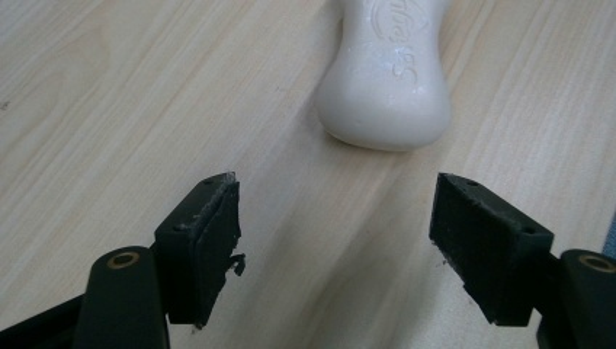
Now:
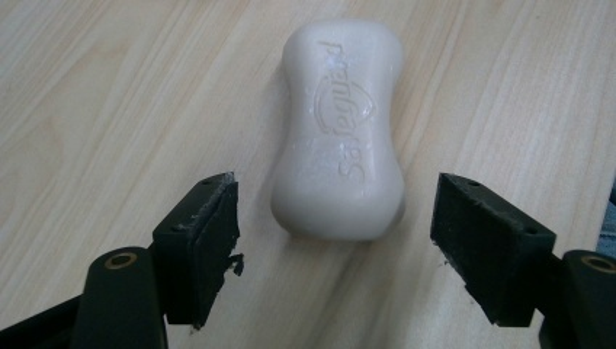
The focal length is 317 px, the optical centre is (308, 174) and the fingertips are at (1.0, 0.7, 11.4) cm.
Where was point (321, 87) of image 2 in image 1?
[379, 1]
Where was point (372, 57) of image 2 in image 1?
out of view
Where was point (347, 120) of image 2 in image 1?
[402, 30]
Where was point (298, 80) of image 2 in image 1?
out of view
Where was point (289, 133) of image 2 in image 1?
[342, 42]
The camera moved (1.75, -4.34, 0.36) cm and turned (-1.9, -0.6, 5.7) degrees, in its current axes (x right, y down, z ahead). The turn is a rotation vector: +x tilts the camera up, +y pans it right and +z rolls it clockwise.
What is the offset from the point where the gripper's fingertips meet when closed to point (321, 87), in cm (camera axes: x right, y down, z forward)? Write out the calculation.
In image 1: (379, 1)
Lens distortion: small
Corrected for the turn = (379, 1) rotated by (1.9, 0.6, -5.7) degrees = (365, -20)
Disparity in y = -20 - 87 = -107 px
Pixels from centre = -20 - 174 = -194 px
Depth = (focal length * move down - pixels from centre * move ahead) / disparity = (317 * (-4.34) - (-194) * 0.36) / (-107) = (-1375.78 - (-69.84)) / (-107) = -1305.94 / (-107) = 12.2 cm
Right of the camera = (x - centre x) * depth / focal length = (321 - 308) * 12.2 / 317 = 0.5 cm
Down from the camera = (y - centre y) * depth / focal length = (87 - 174) * 12.2 / 317 = -3.3 cm
Offset = (right, down, depth) - fingertips = (0.5, -3.3, 12.2) - (1.0, 0.7, 11.4) = (-0.5, -4.0, 0.8) cm
Between the fingers? no
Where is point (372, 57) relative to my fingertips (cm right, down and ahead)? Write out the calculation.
In image 1: out of view, so can't triangulate
Depth by eye: about 12.1 cm
Right of the camera = (x - centre x) * depth / focal length = (372 - 308) * 12.1 / 317 = 2.4 cm
Down from the camera = (y - centre y) * depth / focal length = (57 - 174) * 12.1 / 317 = -4.5 cm
Offset = (right, down, depth) - fingertips = (2.4, -4.5, 12.1) - (1.0, 0.7, 11.4) = (1.4, -5.2, 0.7) cm
Between the fingers? no
